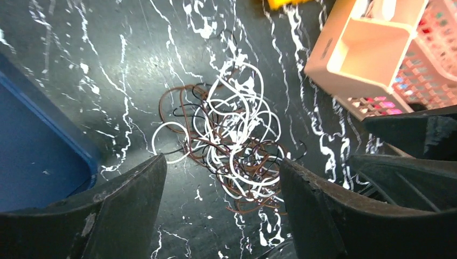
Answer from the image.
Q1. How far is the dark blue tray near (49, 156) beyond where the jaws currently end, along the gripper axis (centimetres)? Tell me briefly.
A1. About 3.8 centimeters along the axis.

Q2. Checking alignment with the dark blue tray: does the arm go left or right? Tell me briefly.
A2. Left, no doubt.

